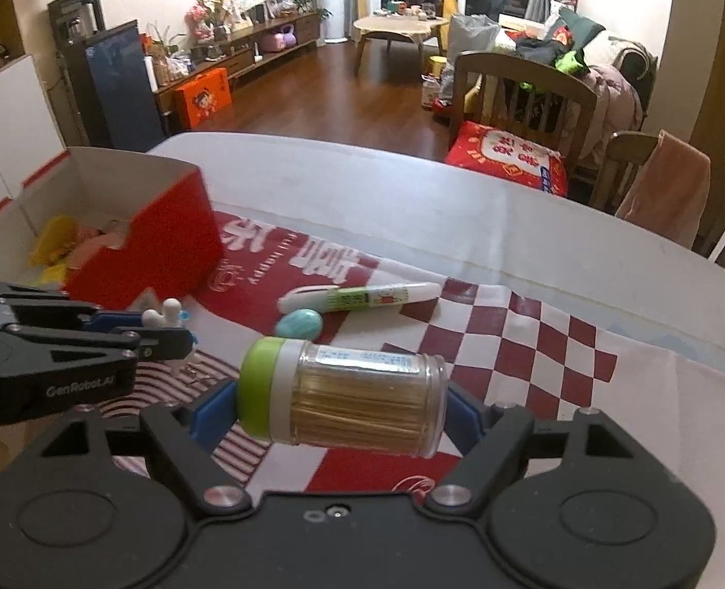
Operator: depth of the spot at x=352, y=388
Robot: It's 122 mm away.
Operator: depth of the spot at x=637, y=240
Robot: It's 413 mm away.
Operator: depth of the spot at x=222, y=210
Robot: It's 440 mm away.
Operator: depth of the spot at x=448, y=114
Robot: It's 2235 mm away.
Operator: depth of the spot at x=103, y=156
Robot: It's 365 mm away.
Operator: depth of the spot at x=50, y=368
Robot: It's 100 mm away.
